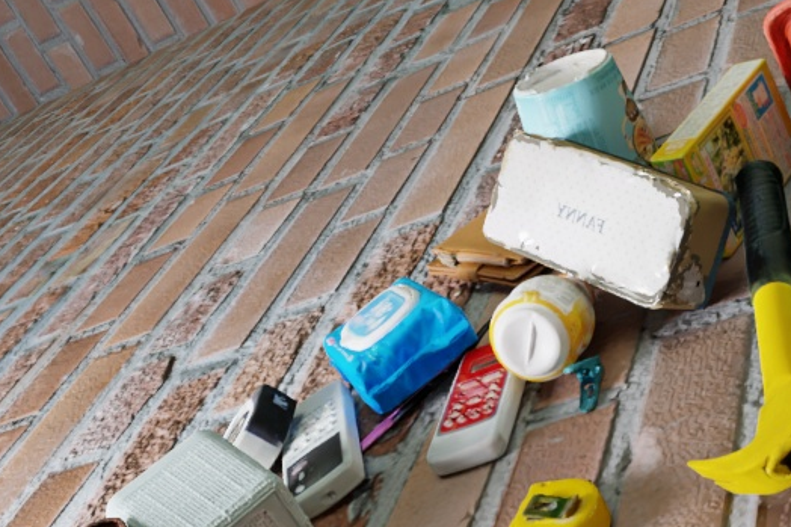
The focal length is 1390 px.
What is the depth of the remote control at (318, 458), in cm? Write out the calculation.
Edge pixels: (313, 392), (329, 508)
Actual size across the line of sight ≈ 8.3 cm
Apparent size = √((329 − 313)² + (508 − 392)²) = 117 px
Depth = focal length × actual size / apparent size = 1390 × 8.3 / 117 = 98.6 cm
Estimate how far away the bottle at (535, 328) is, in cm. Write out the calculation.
Edge pixels: (541, 275), (541, 382)
Actual size across the line of sight ≈ 7.3 cm
Apparent size = 382 − 275 = 107 px
Depth = focal length × actual size / apparent size = 1390 × 7.3 / 107 = 94.8 cm
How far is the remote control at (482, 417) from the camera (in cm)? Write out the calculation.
Edge pixels: (488, 342), (438, 476)
Actual size across the line of sight ≈ 9.7 cm
Apparent size = √((488 − 438)² + (476 − 342)²) = 143 px
Depth = focal length × actual size / apparent size = 1390 × 9.7 / 143 = 94.3 cm
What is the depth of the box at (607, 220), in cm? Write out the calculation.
Edge pixels: (497, 179), (718, 260)
Actual size across the line of sight ≈ 16.2 cm
Apparent size = √((718 − 497)² + (260 − 179)²) = 235 px
Depth = focal length × actual size / apparent size = 1390 × 16.2 / 235 = 95.8 cm
